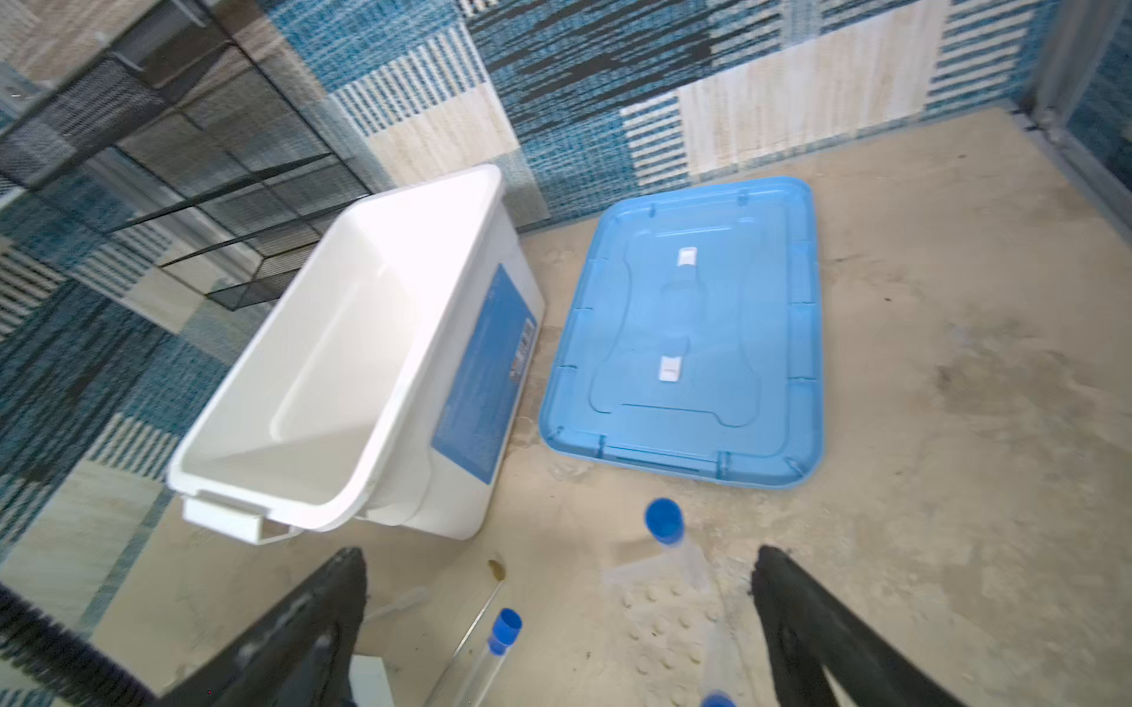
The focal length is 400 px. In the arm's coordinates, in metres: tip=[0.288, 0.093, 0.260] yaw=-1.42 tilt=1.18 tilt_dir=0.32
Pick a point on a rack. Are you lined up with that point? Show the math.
Rack: pixel (668, 617)
Spot straight below the gripper: (695, 650)
Gap right in the image ≈ -0.014 m
Gap up in the image ≈ 0.019 m
Image right, in the arm's axes = (cos(yaw), sin(yaw)) = (cos(-1.42), sin(-1.42)) = (0.150, -0.989)
Image up, in the arm's axes = (-sin(yaw), cos(yaw)) = (0.989, 0.150)
Move = gap right * image right + gap up * image up = -0.014 * (0.150, -0.989) + 0.019 * (0.989, 0.150) = (0.017, 0.017) m
Goal = tip + move = (0.288, 0.093) + (0.017, 0.017) = (0.305, 0.110) m
Distance to move = sqrt(0.017^2 + 0.017^2) = 0.024 m
Lined up (within 0.02 m)? 0.024 >= 0.02, so no
